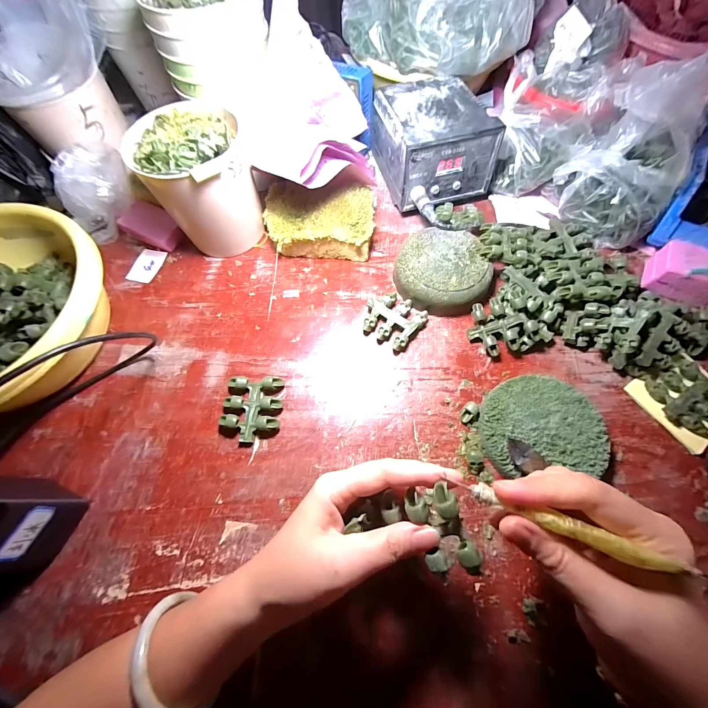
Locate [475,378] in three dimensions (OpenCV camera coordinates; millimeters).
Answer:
(124, 25, 327)

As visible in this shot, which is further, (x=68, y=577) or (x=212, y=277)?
(x=212, y=277)

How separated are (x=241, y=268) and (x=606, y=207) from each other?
427mm

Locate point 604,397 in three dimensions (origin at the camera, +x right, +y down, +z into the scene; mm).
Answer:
(246, 43, 314)

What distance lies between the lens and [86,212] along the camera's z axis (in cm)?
38.4

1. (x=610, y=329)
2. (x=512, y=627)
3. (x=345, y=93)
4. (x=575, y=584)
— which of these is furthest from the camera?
(x=345, y=93)

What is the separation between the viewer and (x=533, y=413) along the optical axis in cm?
28.6

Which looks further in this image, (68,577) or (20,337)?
(20,337)

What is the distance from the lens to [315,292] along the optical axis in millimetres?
377

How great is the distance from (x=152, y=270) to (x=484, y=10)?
490 mm

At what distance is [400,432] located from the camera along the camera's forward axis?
308mm

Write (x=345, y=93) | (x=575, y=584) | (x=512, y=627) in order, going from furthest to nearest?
(x=345, y=93) > (x=512, y=627) > (x=575, y=584)

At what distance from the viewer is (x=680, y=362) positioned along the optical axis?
1.031 feet

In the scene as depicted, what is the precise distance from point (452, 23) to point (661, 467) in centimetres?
50.9

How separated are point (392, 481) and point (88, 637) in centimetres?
26.9

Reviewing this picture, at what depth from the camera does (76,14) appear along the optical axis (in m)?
0.34

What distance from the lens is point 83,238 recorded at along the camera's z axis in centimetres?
31.3

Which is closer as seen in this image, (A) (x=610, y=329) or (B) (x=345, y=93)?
(A) (x=610, y=329)

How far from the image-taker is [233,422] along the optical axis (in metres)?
0.30

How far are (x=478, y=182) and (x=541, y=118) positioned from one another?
9.1cm

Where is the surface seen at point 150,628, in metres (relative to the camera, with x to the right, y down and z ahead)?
(-0.129, 0.175, 0.203)

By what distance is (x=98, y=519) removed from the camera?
28.4 centimetres

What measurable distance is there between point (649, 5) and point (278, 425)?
2.255 feet
